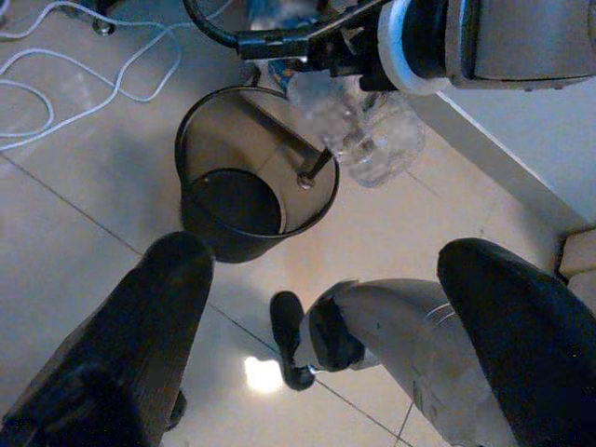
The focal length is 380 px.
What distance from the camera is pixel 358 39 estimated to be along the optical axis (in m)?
0.22

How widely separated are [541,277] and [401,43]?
6.31 inches

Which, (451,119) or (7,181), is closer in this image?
(7,181)

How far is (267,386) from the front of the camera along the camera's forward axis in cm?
67.3

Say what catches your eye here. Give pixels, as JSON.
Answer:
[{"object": "black mesh wastebasket", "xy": [242, 200]}]

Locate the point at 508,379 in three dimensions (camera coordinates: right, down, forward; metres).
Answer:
(0.040, 0.030, 0.072)

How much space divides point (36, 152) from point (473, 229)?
37.14 inches

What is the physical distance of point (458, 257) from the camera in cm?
9.6

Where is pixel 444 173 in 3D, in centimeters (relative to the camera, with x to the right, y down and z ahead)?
(36.1, -12.6, 95.5)

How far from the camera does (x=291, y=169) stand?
0.72m

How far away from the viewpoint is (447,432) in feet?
0.75

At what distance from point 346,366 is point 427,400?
164 mm

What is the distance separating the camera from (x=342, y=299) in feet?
1.30

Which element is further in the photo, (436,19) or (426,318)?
(426,318)

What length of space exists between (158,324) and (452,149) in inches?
40.33

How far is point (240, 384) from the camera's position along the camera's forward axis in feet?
2.18

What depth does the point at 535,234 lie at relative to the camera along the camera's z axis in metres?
1.01

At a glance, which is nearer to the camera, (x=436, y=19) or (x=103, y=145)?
(x=436, y=19)
